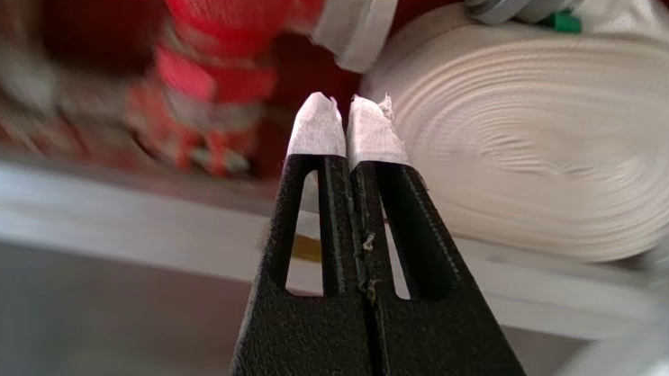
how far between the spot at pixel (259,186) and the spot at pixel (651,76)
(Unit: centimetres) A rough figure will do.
30 centimetres
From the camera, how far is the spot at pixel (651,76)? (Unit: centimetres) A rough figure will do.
43 centimetres
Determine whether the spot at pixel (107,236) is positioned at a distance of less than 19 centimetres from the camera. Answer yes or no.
no
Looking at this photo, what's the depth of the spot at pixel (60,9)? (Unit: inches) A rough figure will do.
17 inches
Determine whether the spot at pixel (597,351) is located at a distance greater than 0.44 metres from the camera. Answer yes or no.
yes
